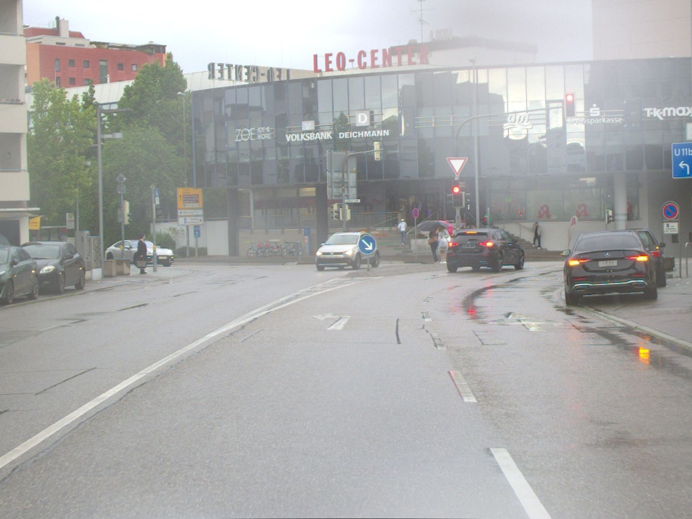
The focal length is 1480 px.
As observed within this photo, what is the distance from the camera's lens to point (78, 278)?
139 feet

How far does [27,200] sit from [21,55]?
583cm

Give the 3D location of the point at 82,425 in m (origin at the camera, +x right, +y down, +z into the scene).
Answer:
(-2.05, 1.29, 11.53)

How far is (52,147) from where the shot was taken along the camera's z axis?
231 ft

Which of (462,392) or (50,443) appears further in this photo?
(462,392)

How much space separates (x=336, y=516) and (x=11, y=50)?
54.4m

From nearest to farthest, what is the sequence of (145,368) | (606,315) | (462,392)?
(462,392) → (145,368) → (606,315)

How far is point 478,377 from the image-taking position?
15824 mm

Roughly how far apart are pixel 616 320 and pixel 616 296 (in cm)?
152

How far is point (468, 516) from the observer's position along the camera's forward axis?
26.1ft

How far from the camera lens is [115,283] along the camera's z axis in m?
46.0

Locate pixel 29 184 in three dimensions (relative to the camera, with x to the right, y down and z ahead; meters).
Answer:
(-12.90, -3.04, 60.37)

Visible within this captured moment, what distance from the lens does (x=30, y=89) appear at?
61.0 meters

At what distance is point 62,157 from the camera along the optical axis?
71083mm

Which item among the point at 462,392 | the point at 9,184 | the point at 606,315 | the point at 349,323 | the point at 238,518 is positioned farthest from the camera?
the point at 9,184

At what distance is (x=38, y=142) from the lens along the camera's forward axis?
61.1 meters

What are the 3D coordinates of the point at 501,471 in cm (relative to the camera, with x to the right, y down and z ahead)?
(99, 134, 944)

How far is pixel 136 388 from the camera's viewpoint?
14.2m

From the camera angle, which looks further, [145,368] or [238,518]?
[145,368]

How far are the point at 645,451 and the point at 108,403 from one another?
196 inches

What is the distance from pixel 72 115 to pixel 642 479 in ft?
214

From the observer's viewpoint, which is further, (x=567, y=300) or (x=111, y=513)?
(x=567, y=300)

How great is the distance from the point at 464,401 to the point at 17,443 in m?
4.34
